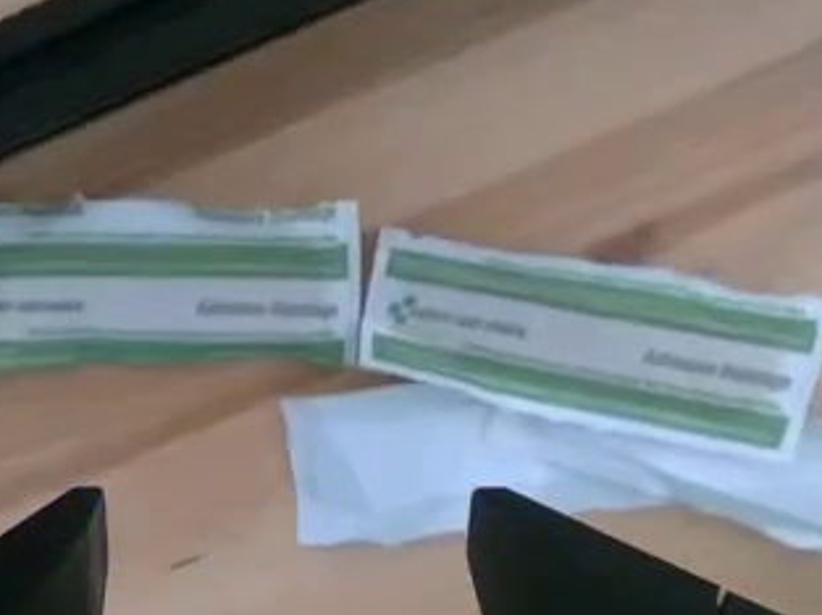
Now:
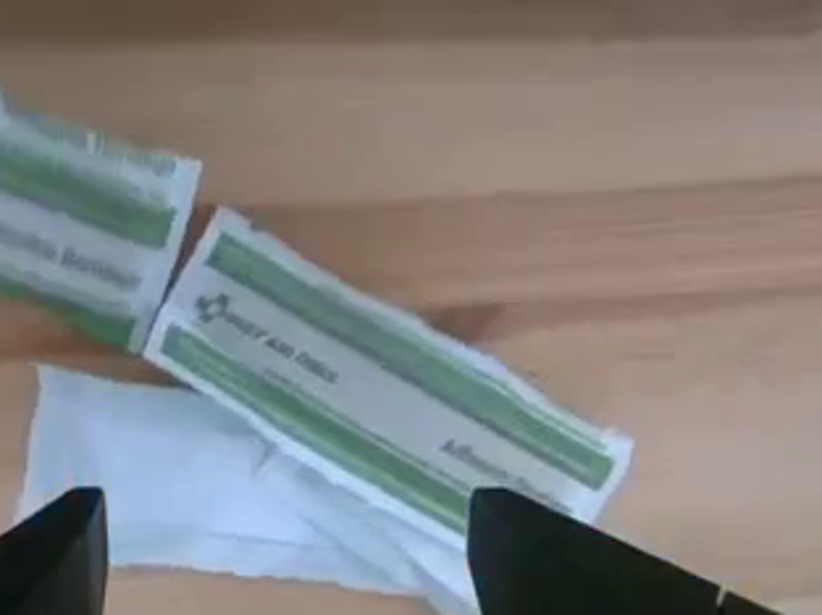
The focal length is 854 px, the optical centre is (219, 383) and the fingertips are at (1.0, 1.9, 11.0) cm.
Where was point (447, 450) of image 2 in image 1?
[649, 361]
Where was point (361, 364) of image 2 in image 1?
[544, 313]
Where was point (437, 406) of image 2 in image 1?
[625, 326]
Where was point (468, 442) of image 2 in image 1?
[666, 348]
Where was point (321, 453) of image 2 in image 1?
[535, 399]
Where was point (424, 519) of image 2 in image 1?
[651, 428]
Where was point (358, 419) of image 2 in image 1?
[557, 359]
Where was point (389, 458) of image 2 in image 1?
[598, 384]
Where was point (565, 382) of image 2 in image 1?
[744, 266]
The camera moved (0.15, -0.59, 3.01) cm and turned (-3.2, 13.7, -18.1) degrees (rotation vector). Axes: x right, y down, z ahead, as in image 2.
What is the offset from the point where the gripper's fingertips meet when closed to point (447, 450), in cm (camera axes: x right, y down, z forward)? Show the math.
Match in image 1: (649, 361)
Lens distortion: small
Corrected for the turn = (649, 361) rotated by (3.2, -13.7, 18.1) degrees = (413, 411)
Disparity in y = 411 − 450 = -39 px
Pixels from centre = 411 − 383 = 28 px
Depth = (focal length × move down − pixels from centre × move ahead) / disparity = (854 × (-0.59) − 28 × 3.01) / (-39) = (-503.86 − 84.28) / (-39) = -588.14 / (-39) = 15.1 cm
Right of the camera = (x − centre x) × depth / focal length = (447 − 219) × 15.1 / 854 = 4.0 cm
Down from the camera = (y − centre y) × depth / focal length = (450 − 383) × 15.1 / 854 = 1.2 cm
From the fingertips = (right, down, depth) − fingertips = (4.0, 1.2, 15.1) − (1.0, 1.9, 11.0) = (3.0, -0.7, 4.1) cm
Between the fingers? no
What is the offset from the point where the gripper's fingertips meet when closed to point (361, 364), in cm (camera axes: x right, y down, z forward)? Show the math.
Match in image 1: (544, 313)
Lens distortion: small
Corrected for the turn = (544, 313) rotated by (3.2, -13.7, 18.1) degrees = (342, 339)
Disparity in y = 339 − 364 = -25 px
Pixels from centre = 339 − 383 = -44 px
Depth = (focal length × move down − pixels from centre × move ahead) / disparity = (854 × (-0.59) − (-44) × 3.01) / (-25) = (-503.86 − (-132.44)) / (-25) = -371.42 / (-25) = 14.9 cm
Right of the camera = (x − centre x) × depth / focal length = (361 − 219) × 14.9 / 854 = 2.5 cm
Down from the camera = (y − centre y) × depth / focal length = (364 − 383) × 14.9 / 854 = -0.3 cm
From the fingertips = (right, down, depth) − fingertips = (2.5, -0.3, 14.9) − (1.0, 1.9, 11.0) = (1.5, -2.2, 3.9) cm
Between the fingers? no
